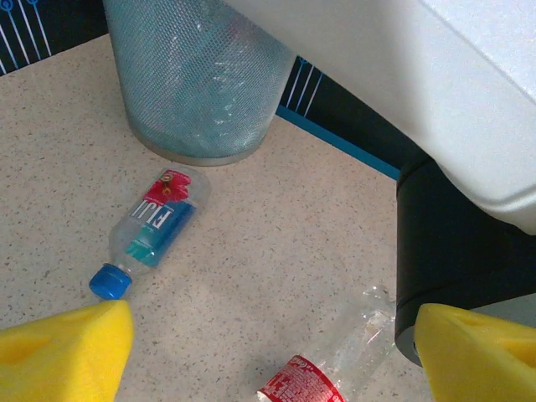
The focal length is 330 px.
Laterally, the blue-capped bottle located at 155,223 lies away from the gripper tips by 11.6 centimetres to the left.
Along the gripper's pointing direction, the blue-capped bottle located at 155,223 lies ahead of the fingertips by 20.6 centimetres.
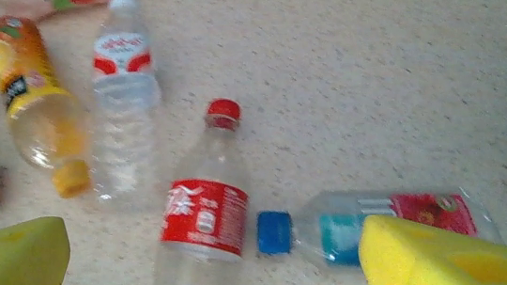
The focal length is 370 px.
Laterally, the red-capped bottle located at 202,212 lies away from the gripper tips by 0.6 centimetres to the left.
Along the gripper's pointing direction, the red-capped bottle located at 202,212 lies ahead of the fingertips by 12.7 centimetres.
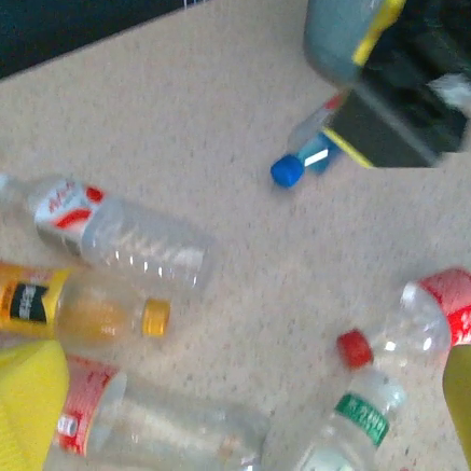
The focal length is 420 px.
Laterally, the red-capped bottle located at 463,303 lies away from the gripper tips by 17.4 centimetres to the right.
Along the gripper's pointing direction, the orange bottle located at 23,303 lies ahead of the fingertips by 18.2 centimetres.
